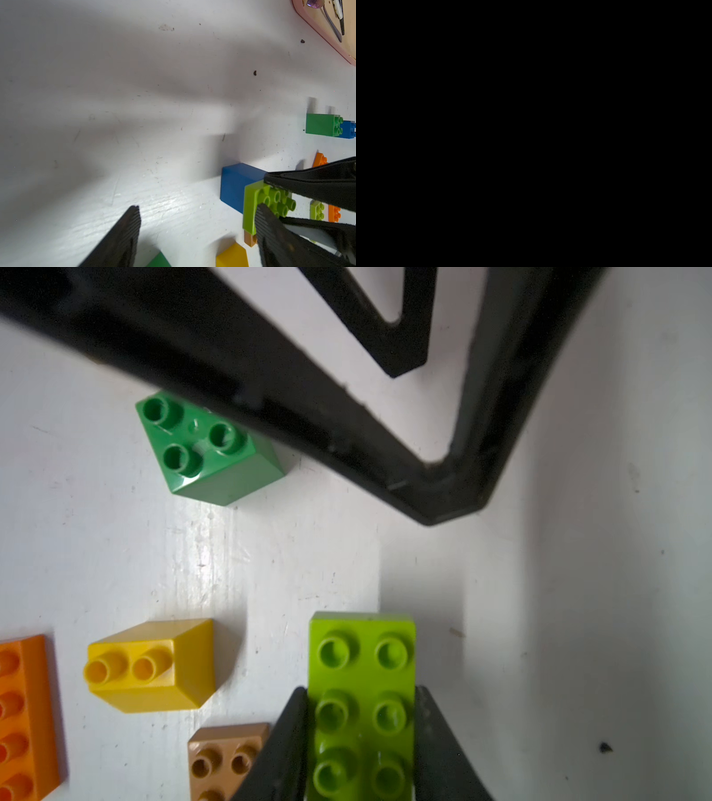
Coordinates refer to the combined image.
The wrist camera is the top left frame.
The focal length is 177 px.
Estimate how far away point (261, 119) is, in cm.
21.7
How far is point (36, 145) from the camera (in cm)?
9.2
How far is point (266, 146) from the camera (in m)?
0.225
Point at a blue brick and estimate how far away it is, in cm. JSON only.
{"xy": [236, 184], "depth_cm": 16.3}
